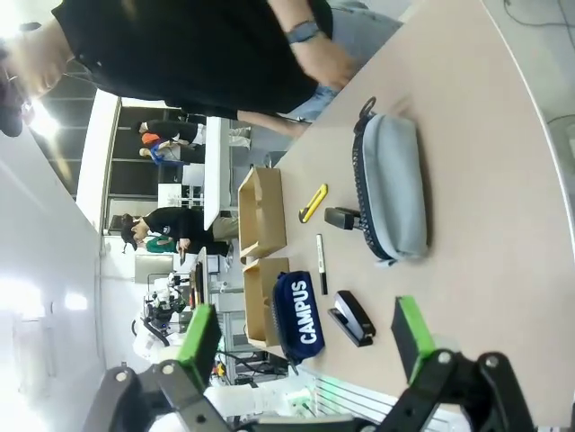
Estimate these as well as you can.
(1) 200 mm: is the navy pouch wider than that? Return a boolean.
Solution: False
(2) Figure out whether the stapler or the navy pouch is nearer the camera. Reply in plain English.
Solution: Closer: the stapler
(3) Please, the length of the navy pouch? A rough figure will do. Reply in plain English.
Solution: 208 mm, roughly.
